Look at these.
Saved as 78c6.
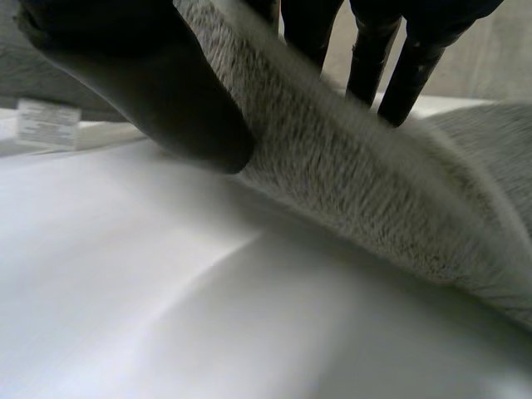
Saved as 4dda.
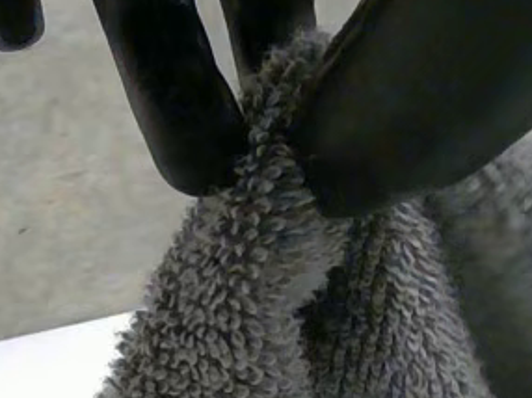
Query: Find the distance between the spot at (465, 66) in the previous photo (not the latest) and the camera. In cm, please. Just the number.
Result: 55.1
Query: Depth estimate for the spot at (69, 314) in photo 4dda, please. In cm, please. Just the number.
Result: 69.6
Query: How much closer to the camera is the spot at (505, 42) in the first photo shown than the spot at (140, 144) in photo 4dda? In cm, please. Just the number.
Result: 19.1
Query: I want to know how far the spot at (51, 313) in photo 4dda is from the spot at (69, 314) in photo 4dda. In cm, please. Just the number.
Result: 1.8
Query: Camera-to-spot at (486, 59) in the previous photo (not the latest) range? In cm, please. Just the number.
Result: 52.9
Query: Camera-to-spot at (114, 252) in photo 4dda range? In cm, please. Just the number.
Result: 70.3
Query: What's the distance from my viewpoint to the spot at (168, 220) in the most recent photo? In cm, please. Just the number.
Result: 71.7
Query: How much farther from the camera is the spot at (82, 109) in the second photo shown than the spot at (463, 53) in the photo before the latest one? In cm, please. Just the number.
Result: 12.7
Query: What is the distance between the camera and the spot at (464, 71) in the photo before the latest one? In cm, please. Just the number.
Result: 55.4
